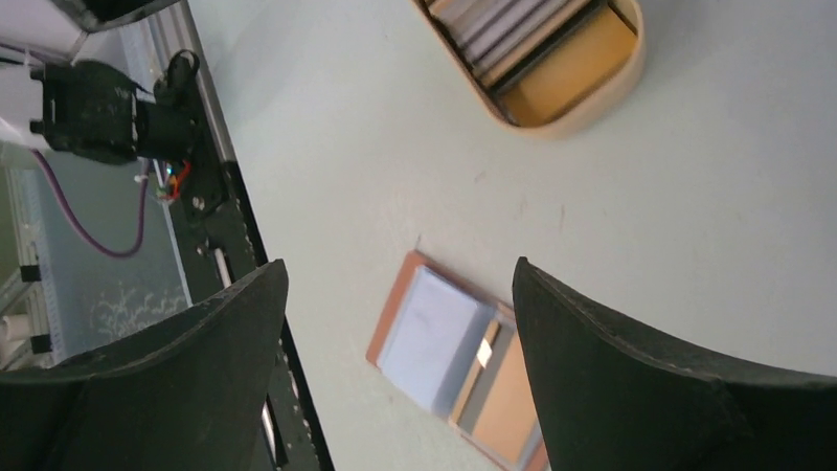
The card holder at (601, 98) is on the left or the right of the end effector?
Right
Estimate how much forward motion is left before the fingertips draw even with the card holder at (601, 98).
13.6 cm
